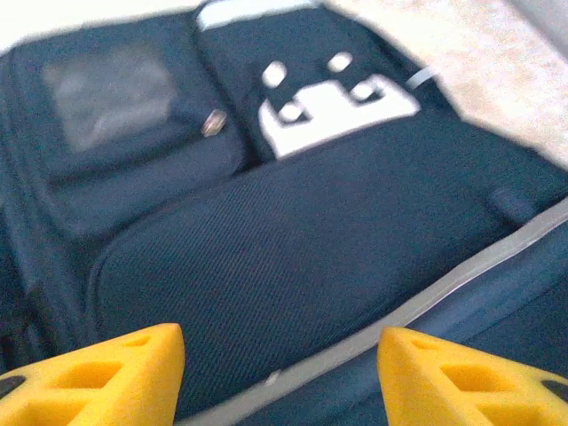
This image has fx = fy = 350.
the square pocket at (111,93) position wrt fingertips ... left by 0.115 metres, then up by 0.043 metres, then forward by 0.176 metres
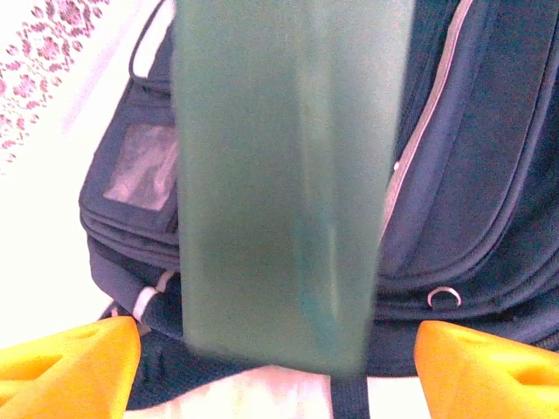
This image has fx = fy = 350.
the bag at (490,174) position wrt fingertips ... right by 0.095 metres, then up by 0.021 metres, then forward by 0.075 metres
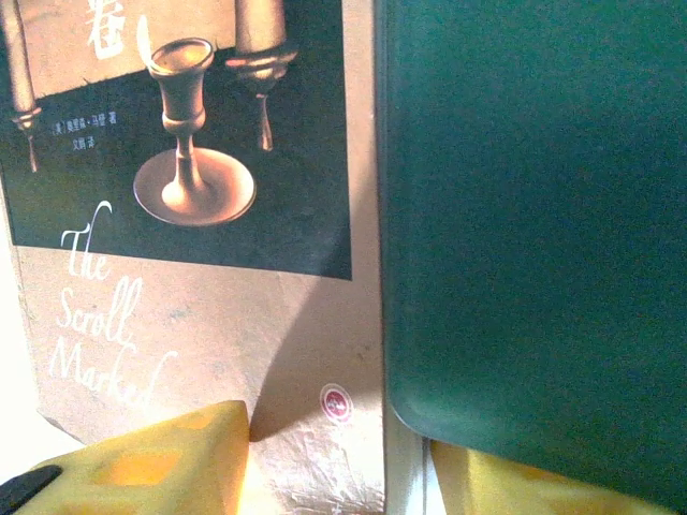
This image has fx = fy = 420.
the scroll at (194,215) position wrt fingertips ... left by 0.031 metres, then up by 0.043 metres, then forward by 0.014 metres
